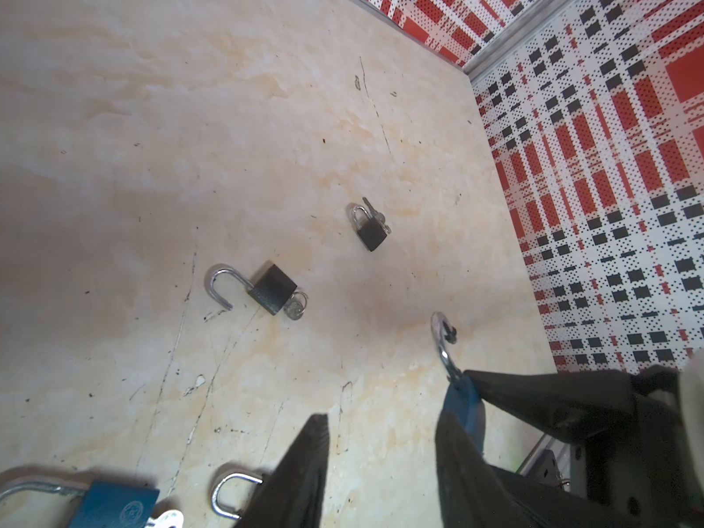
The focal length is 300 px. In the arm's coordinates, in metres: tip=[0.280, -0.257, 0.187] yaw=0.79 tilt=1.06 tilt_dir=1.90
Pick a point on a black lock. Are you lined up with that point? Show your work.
Black lock: at (373, 232)
Going straight down, the gripper lands at: (228, 420)
Offset right in the picture ≈ 0.121 m
Offset up in the picture ≈ 0.183 m
Picture right, in the arm's axes = (cos(yaw), sin(yaw)) = (cos(0.79), sin(0.79)) = (0.704, 0.710)
Picture up, in the arm's axes = (-sin(yaw), cos(yaw)) = (-0.710, 0.704)
Move = offset right * picture right + offset up * picture up = 0.121 * (0.704, 0.710) + 0.183 * (-0.710, 0.704) = (-0.045, 0.215) m
New position = tip + move = (0.280, -0.257) + (-0.045, 0.215) = (0.235, -0.042) m
Length of the move = sqrt((-0.045)^2 + 0.215^2) = 0.220 m
Lined up (within 0.02 m)? 0.220 >= 0.02, so no
